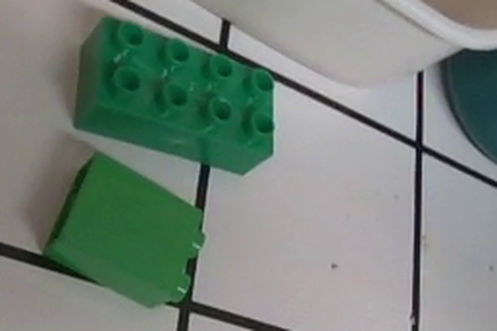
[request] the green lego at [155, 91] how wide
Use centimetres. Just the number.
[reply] 3.4
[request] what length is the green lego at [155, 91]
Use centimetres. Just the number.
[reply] 6.5
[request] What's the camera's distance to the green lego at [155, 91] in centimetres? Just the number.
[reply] 23.6
